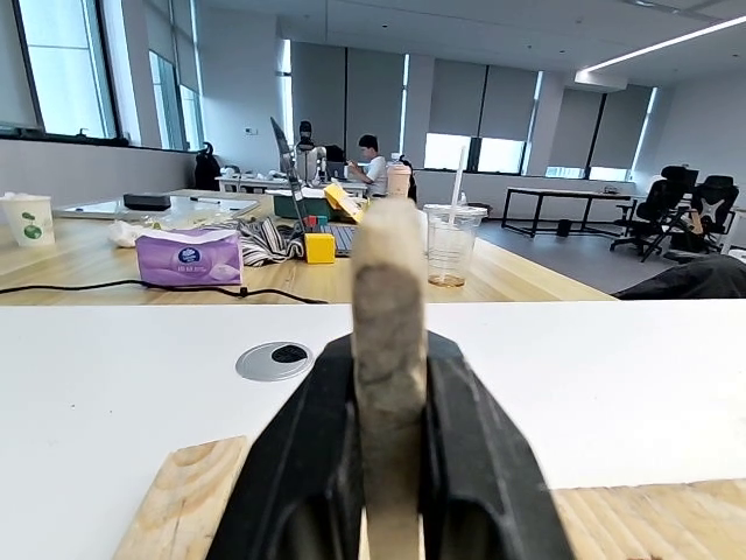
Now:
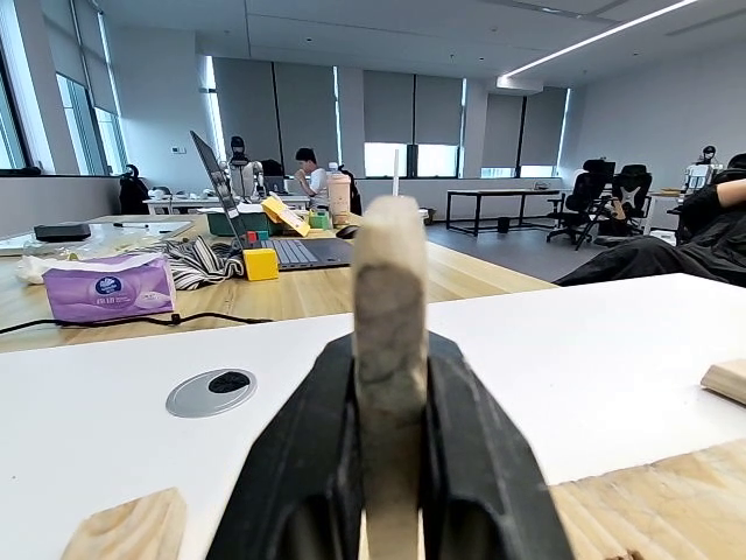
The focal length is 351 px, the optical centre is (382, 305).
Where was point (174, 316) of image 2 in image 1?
[242, 289]
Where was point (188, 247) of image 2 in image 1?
[256, 227]
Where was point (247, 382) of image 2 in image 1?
[305, 355]
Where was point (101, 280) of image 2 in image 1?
[184, 250]
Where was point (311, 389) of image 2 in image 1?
on the gripper
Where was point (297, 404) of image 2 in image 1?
on the gripper
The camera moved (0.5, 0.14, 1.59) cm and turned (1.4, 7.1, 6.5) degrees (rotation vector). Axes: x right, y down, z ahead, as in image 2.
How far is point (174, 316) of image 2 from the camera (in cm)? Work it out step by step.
Match in image 1: (242, 289)
Lens distortion: small
Corrected for the turn = (242, 289) rotated by (-1.4, -7.1, -6.5) degrees = (188, 316)
Disparity in x = 188 - 174 = 14 px
Pixels from centre = 188 - 382 = -194 px
Depth = (focal length × move right - pixels from centre × move ahead) / disparity = (351 × 0.5 - (-194) × 1.59) / 14 = (175.5 - (-308.46)) / 14 = 483.96 / 14 = 34.6 cm
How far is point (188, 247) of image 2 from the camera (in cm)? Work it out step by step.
Match in image 1: (256, 227)
Lens distortion: small
Corrected for the turn = (256, 227) rotated by (-1.4, -7.1, -6.5) degrees = (197, 250)
Disparity in x = 197 - 188 = 9 px, too small to triangulate
Depth by eye ≈ 56.1 cm
